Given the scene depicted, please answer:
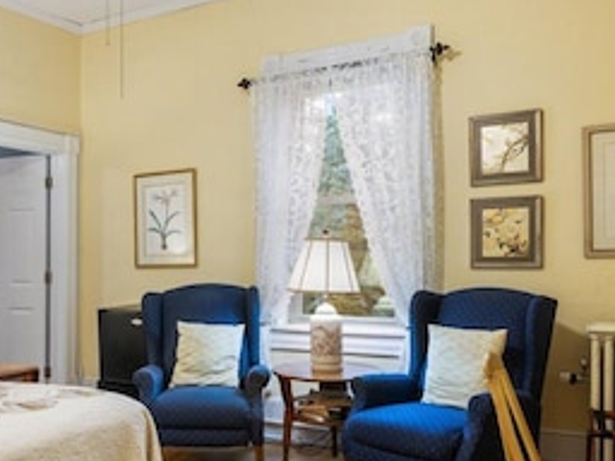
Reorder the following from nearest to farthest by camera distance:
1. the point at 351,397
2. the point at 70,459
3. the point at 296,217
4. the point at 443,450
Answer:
the point at 70,459
the point at 443,450
the point at 351,397
the point at 296,217

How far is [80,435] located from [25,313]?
10.6ft

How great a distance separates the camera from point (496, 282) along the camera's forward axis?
4.20 metres

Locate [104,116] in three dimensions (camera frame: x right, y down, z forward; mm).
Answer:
(-1578, -876, 5361)

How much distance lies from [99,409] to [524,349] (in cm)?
214

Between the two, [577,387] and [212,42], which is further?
[212,42]

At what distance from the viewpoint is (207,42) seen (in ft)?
16.4

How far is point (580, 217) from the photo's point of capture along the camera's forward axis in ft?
13.3

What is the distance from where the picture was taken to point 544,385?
3.98 m

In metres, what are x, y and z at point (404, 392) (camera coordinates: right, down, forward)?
(0.48, 0.85, 3.83)

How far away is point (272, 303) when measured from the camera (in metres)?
4.65

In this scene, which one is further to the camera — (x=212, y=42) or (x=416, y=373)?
(x=212, y=42)

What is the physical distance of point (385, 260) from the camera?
14.3 ft

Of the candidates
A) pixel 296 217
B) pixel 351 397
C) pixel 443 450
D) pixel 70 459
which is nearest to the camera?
pixel 70 459

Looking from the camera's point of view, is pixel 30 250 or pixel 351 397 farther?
pixel 30 250

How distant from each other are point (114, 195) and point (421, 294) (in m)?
2.51

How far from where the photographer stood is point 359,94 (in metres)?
4.51

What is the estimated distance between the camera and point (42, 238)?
5210 millimetres

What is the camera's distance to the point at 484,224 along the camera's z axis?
13.9 ft

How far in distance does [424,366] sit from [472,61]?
1.74m

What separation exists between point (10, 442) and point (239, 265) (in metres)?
2.86

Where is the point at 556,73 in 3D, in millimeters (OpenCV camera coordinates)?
(1261, -817, 4141)

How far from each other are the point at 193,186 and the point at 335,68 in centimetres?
125
